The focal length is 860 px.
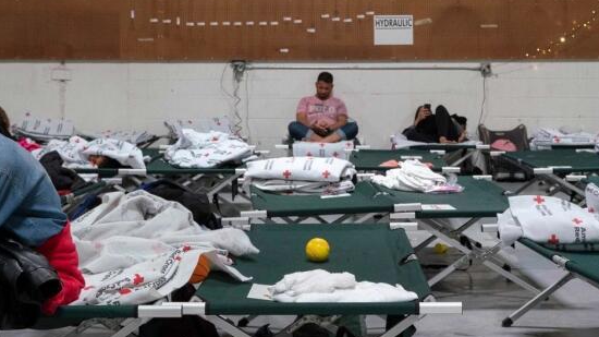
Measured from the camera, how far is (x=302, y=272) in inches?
108

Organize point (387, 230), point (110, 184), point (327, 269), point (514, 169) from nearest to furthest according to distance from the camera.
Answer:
1. point (327, 269)
2. point (387, 230)
3. point (110, 184)
4. point (514, 169)

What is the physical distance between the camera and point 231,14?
8.36m

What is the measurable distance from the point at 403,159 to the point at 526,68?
3.57 meters

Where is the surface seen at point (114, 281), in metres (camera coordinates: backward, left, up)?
(-2.48, 0.53, -0.33)

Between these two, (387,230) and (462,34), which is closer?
(387,230)

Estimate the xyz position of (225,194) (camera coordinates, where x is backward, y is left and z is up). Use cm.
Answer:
(-781, 67, -24)

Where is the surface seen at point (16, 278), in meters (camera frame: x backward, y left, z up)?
(-2.25, 0.75, -0.29)

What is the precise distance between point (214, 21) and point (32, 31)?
5.90 feet

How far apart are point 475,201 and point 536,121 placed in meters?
4.71

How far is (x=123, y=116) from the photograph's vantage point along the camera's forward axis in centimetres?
838

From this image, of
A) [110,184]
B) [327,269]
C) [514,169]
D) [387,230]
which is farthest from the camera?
[514,169]

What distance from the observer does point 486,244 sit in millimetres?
5422

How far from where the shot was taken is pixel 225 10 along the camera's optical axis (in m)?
8.35

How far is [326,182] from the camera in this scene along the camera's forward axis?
443 centimetres

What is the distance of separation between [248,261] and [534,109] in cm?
621

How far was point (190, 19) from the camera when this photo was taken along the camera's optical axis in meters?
8.34

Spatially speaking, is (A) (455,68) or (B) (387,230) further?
(A) (455,68)

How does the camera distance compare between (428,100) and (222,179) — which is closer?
(222,179)

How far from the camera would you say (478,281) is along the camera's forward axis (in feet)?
15.0

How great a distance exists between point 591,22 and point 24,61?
560 centimetres

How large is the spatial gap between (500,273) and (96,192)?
6.63 ft

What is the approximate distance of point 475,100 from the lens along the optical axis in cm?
856
